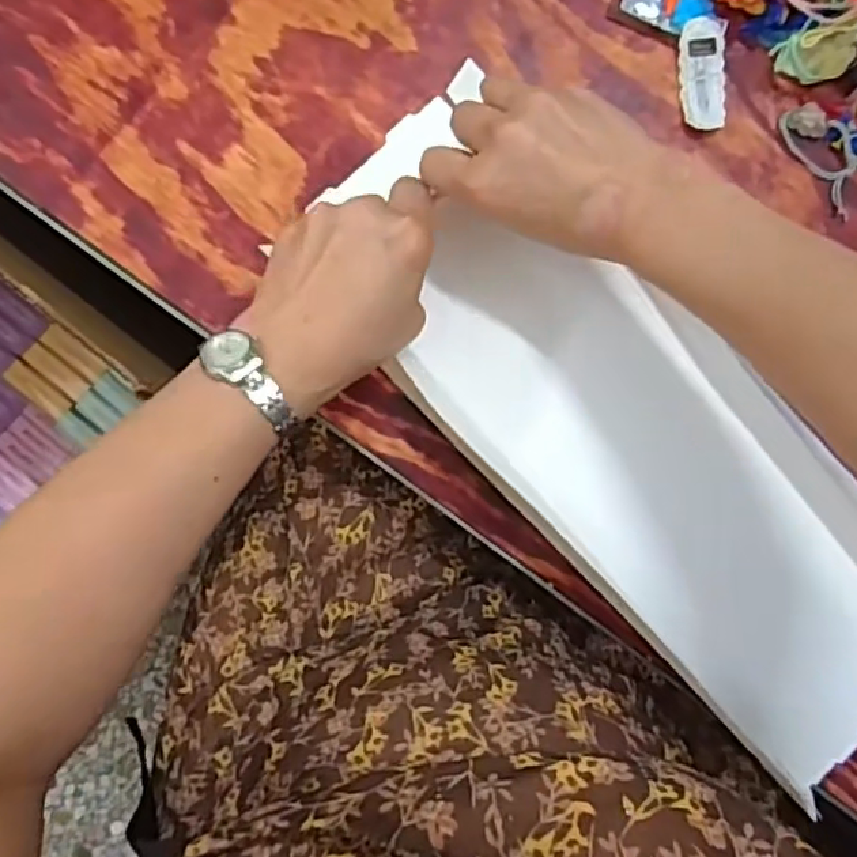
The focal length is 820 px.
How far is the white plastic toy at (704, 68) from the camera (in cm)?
49.7
